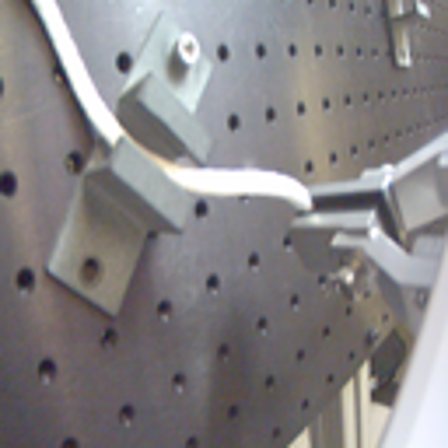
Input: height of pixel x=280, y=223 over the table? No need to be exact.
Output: 0 millimetres
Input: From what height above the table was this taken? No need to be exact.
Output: 130 millimetres
